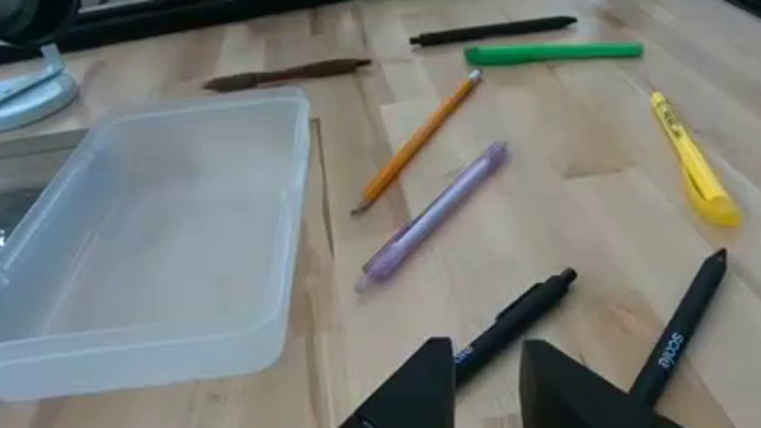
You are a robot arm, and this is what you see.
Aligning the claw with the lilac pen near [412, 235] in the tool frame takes 21 mm left and 41 mm down.
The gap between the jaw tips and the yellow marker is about 242 mm.
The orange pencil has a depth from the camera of 377 mm.
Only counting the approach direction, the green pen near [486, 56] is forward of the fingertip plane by 425 mm.
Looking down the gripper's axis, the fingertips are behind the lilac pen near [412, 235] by 204 mm.
